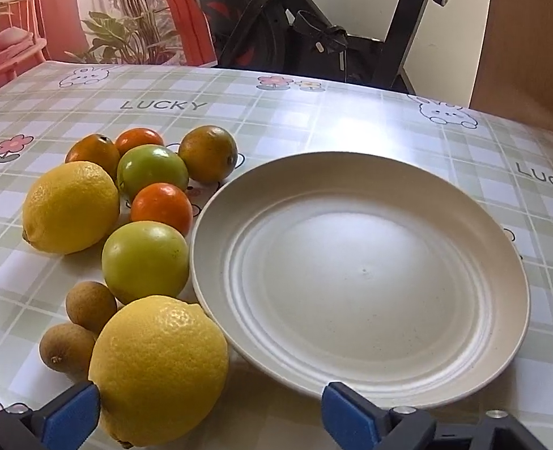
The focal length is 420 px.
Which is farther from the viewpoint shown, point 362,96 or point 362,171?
point 362,96

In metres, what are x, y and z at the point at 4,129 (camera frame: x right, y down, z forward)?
(-0.298, -0.119, 0.398)

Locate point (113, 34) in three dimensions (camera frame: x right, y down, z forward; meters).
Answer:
(-0.418, -0.533, 1.014)

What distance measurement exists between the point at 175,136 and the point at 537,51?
0.524m

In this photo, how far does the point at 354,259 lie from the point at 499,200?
161 mm

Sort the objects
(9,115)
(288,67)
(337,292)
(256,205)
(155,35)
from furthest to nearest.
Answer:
(288,67) > (155,35) > (9,115) > (256,205) > (337,292)

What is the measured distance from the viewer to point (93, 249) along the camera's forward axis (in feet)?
0.834

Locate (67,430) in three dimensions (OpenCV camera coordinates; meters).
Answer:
(-0.052, 0.051, 0.089)

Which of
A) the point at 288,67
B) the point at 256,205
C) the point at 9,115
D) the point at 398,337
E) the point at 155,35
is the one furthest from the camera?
the point at 288,67

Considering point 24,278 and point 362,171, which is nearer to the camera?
point 24,278

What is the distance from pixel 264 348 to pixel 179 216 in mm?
92

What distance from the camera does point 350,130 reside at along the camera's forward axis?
15.32 inches

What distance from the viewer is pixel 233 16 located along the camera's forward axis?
1206 millimetres

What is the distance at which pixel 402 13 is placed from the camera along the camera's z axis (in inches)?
35.17

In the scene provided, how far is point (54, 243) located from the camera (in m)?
0.226

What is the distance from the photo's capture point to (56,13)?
2.833 feet

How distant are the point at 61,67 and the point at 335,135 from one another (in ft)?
1.452

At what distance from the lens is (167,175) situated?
26.4cm

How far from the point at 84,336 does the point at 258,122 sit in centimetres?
26.9

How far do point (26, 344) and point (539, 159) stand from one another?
48.0cm

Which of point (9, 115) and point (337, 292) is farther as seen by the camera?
point (9, 115)

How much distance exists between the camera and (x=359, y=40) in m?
1.015

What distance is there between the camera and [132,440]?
0.121 metres
